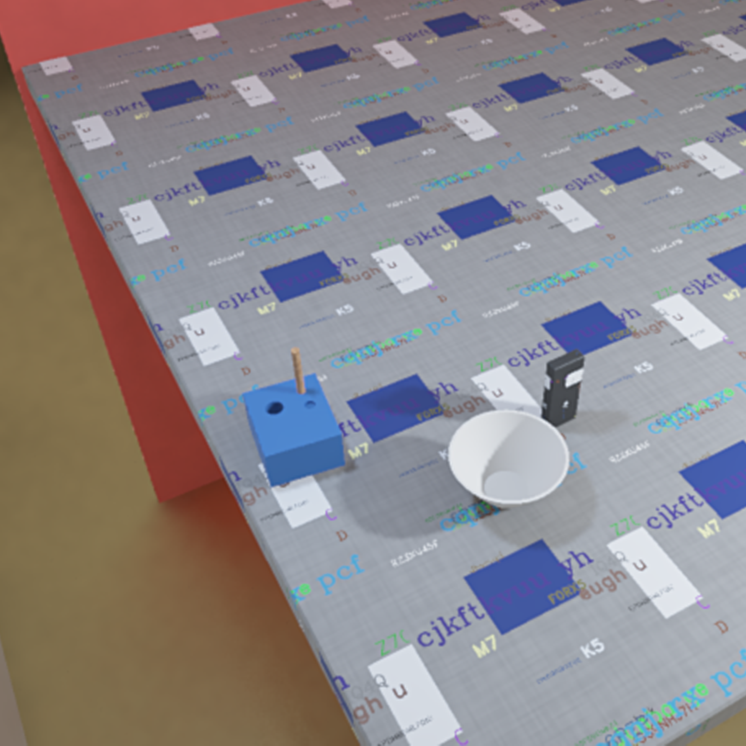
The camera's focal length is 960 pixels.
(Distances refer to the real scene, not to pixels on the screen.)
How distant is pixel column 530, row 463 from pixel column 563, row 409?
58 millimeters
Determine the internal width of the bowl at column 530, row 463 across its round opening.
84 millimeters
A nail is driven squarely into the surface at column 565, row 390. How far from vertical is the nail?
90 deg
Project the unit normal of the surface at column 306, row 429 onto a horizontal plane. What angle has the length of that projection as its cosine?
90 deg
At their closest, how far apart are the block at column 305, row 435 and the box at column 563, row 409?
161 millimeters
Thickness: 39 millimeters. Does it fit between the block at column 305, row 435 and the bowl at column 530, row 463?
Yes
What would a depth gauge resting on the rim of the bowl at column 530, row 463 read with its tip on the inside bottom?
40 millimeters
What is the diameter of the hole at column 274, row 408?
14 millimeters
